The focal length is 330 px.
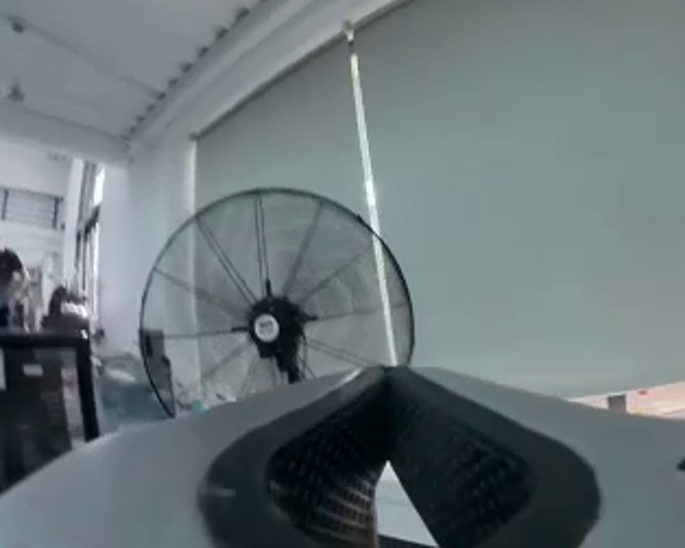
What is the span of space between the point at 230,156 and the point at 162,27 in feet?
3.346

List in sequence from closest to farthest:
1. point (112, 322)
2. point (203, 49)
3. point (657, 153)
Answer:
point (657, 153), point (203, 49), point (112, 322)

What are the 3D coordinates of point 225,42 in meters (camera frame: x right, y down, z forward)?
(-0.832, -1.511, 1.821)

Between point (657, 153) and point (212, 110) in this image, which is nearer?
point (657, 153)

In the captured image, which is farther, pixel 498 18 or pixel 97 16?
pixel 97 16

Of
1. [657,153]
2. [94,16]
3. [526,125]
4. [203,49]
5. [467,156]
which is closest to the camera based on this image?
[657,153]

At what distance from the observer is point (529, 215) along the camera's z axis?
1.052 metres

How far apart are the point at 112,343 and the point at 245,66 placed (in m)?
3.259

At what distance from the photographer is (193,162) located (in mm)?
2613

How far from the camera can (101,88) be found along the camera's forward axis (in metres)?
2.160

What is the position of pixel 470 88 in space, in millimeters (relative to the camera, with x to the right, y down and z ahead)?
(527, -758, 1150)

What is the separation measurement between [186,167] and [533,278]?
2689mm

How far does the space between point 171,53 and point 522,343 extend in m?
2.790

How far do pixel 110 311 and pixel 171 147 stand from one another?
2078mm

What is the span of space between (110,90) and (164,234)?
1337 mm

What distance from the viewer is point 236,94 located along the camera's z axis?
6.854ft

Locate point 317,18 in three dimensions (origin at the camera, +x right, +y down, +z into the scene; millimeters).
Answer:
(-171, -1390, 1471)

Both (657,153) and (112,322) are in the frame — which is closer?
(657,153)

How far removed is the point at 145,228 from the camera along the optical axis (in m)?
2.761

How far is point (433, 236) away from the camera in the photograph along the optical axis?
1294 mm

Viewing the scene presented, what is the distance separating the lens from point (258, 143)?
6.637 ft

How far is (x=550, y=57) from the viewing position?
0.931 metres

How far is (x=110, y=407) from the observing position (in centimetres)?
199.3
